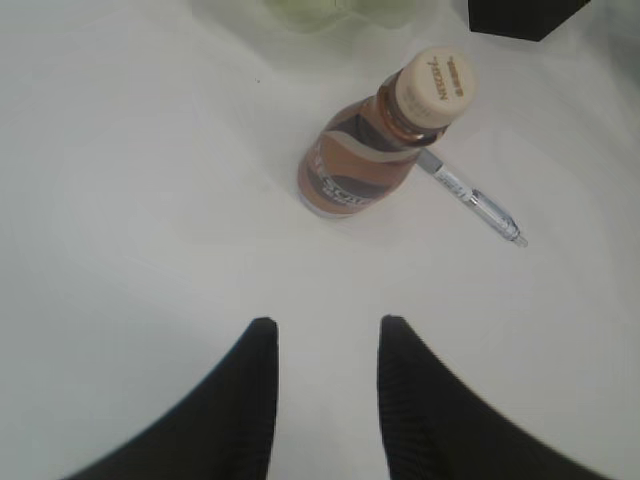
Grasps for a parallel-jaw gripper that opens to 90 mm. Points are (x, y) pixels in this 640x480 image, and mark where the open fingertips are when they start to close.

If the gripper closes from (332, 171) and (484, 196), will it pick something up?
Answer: No

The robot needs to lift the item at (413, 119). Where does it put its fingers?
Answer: [[363, 68], [447, 163]]

